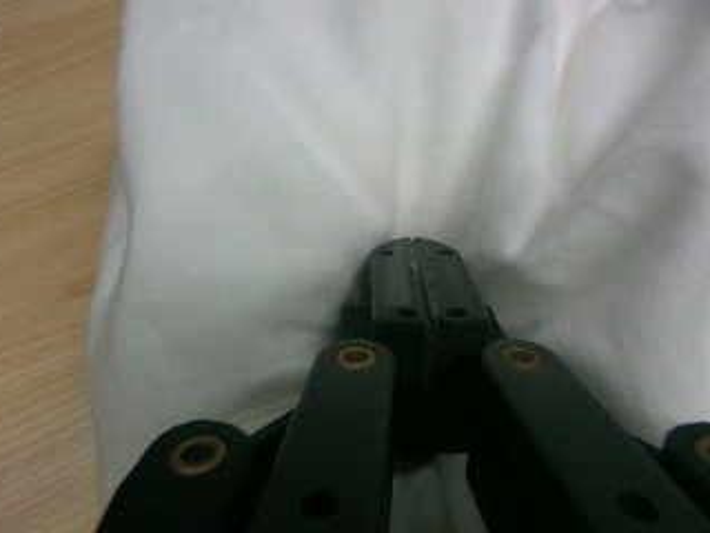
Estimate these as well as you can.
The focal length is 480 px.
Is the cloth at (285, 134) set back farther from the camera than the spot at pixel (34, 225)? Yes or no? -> No.
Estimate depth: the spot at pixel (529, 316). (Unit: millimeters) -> 130 millimeters.
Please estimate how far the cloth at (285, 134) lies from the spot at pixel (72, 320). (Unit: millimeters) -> 88 millimeters.
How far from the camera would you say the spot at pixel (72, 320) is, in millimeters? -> 149 millimeters.
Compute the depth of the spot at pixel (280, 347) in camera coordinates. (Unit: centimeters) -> 11.5 centimeters.
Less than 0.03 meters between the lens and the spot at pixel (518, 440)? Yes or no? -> No.
